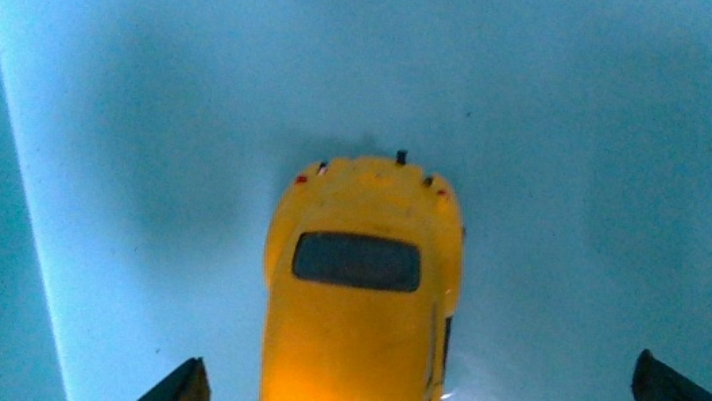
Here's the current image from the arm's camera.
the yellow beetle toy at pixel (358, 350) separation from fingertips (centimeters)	1.1
